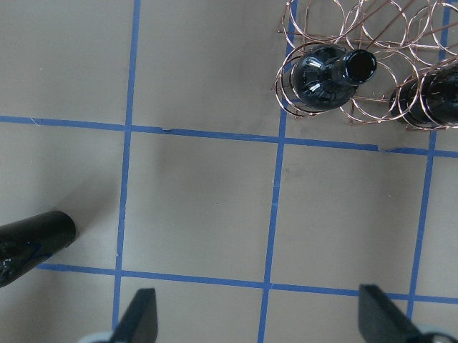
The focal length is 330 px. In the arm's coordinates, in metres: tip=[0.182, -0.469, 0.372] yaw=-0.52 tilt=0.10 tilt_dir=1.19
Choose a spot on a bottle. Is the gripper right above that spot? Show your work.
Bottle: pixel (325, 78)
Where the gripper would land: (242, 204)
Gap right in the picture ≈ 0.084 m
Gap up in the picture ≈ 0.149 m
Picture right, in the arm's axes = (cos(yaw), sin(yaw)) = (cos(-0.52), sin(-0.52)) = (0.868, -0.497)
Picture up, in the arm's axes = (-sin(yaw), cos(yaw)) = (0.497, 0.868)
Move = gap right * picture right + gap up * picture up = 0.084 * (0.868, -0.497) + 0.149 * (0.497, 0.868) = (0.147, 0.088) m
Goal = tip + move = (0.182, -0.469) + (0.147, 0.088) = (0.329, -0.381) m
Distance to move = sqrt(0.147^2 + 0.088^2) = 0.171 m
Lined up (within 0.02 m)? 0.171 >= 0.02, so no
